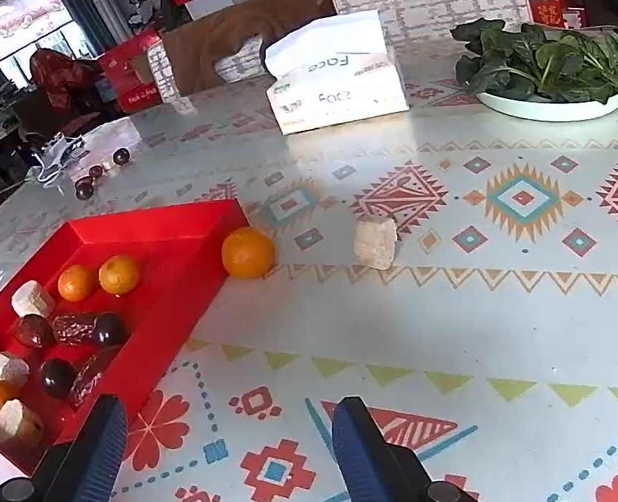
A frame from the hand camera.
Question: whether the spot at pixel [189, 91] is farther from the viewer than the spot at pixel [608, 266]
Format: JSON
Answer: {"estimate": true}

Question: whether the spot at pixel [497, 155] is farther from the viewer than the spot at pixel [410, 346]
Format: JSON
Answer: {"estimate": true}

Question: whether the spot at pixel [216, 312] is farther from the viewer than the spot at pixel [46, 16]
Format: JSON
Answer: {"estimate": false}

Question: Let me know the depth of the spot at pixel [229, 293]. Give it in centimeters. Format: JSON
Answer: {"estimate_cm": 30}

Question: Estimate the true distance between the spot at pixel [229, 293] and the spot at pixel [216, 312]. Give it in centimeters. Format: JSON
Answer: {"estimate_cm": 2}

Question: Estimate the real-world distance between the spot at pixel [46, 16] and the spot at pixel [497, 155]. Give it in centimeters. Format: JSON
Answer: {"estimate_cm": 715}

